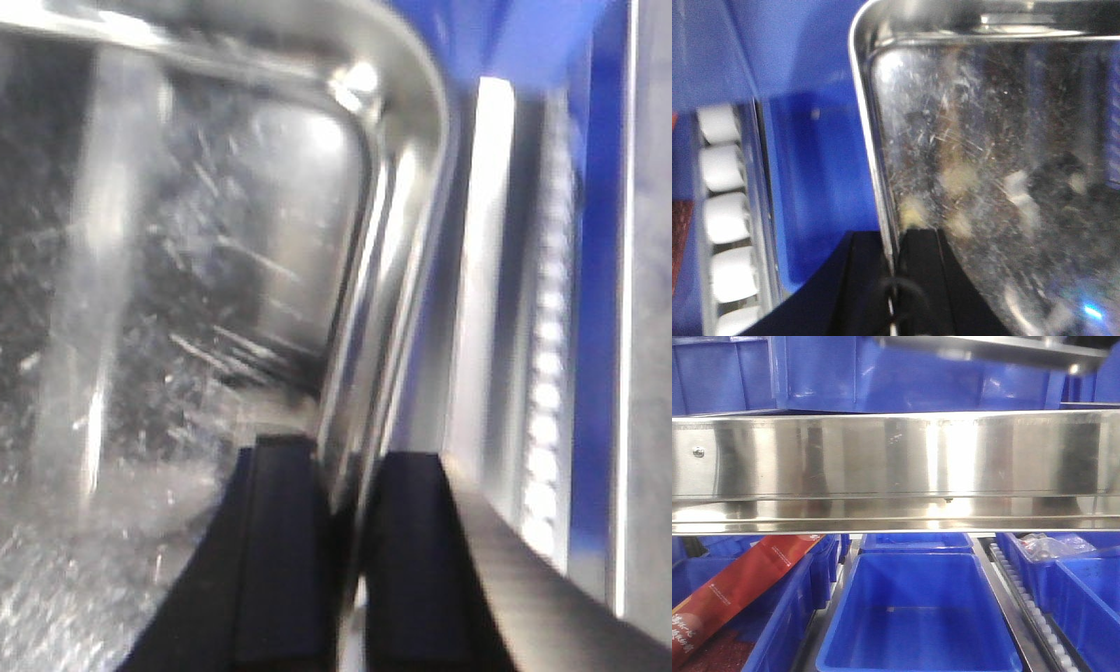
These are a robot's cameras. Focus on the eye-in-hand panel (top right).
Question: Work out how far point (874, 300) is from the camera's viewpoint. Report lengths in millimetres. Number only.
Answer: 82

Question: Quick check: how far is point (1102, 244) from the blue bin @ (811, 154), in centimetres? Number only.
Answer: 62.8

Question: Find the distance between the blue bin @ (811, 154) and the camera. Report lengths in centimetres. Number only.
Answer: 73.3

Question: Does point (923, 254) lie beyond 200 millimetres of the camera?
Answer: nope

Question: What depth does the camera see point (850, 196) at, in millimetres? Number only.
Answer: 731

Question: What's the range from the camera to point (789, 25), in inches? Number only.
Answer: 8.2

